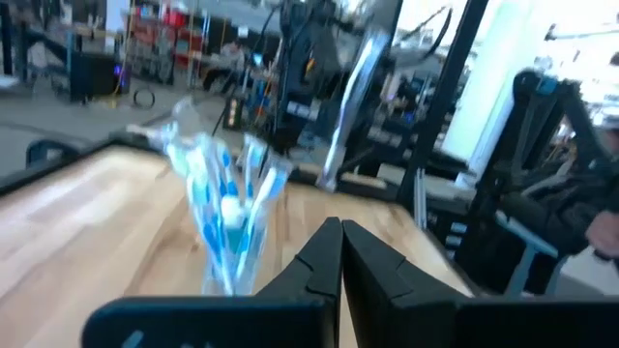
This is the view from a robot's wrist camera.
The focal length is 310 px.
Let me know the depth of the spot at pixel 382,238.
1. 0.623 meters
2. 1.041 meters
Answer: 1.
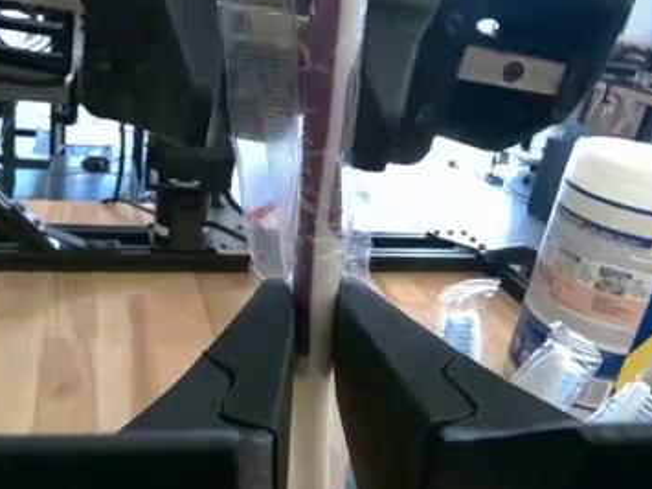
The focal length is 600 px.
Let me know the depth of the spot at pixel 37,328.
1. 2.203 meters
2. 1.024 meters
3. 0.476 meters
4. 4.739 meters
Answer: 3.
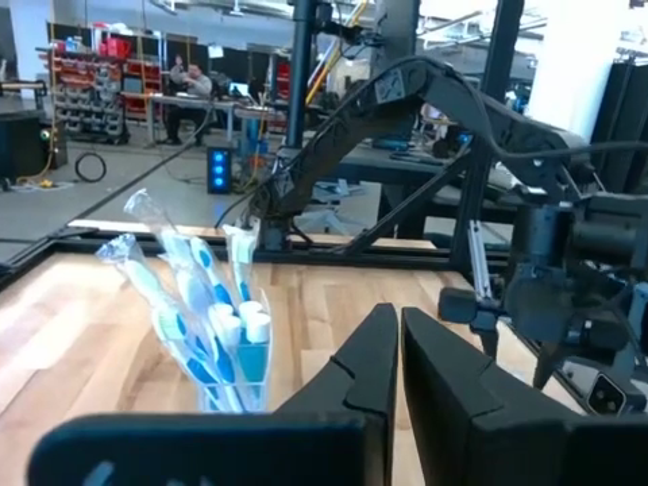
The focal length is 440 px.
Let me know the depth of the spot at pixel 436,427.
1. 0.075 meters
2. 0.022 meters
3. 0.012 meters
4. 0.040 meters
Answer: 1.
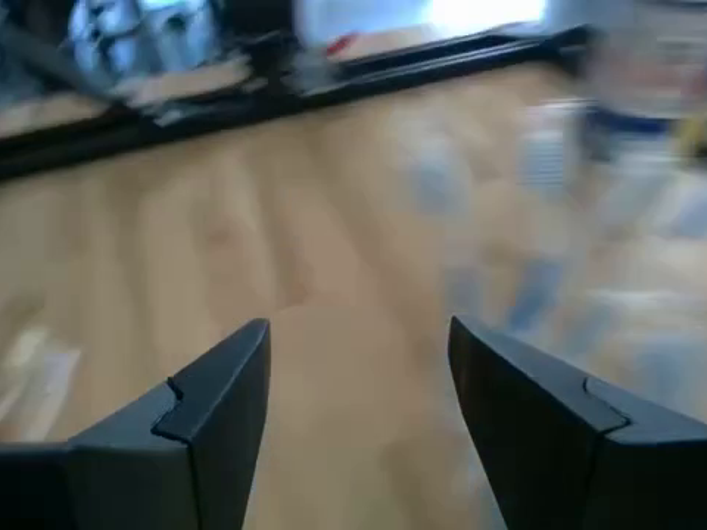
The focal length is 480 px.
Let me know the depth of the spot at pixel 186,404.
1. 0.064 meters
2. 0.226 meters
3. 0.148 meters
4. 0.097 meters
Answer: 1.
